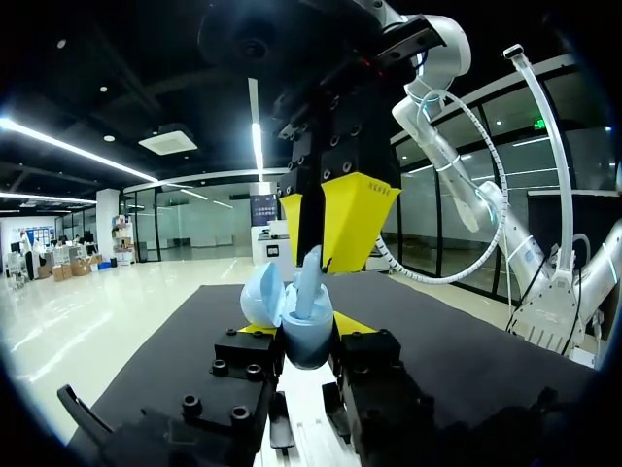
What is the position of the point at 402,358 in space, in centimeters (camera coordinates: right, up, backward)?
(13.6, -18.5, -25.1)

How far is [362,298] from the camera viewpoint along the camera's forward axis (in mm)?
526

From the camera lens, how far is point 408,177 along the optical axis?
127.28 inches

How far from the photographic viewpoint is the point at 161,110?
206.4 centimetres

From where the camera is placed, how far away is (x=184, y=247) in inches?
179.85

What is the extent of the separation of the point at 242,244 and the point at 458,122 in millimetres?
5147

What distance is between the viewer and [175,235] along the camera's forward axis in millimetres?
4535

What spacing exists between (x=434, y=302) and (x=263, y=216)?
4.067 metres

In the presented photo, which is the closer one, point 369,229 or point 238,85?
point 369,229

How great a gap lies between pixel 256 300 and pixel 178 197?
591.5 cm

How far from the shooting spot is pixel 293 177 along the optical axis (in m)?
0.111

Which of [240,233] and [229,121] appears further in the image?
[240,233]

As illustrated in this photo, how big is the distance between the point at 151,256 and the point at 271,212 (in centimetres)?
369.4

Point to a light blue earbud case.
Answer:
(302, 348)

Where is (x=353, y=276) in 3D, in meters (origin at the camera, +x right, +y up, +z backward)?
(0.147, -0.148, -0.745)

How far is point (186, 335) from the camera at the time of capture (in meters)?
0.325

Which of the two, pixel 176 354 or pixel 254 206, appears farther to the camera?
pixel 254 206

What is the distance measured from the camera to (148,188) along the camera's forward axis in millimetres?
4320
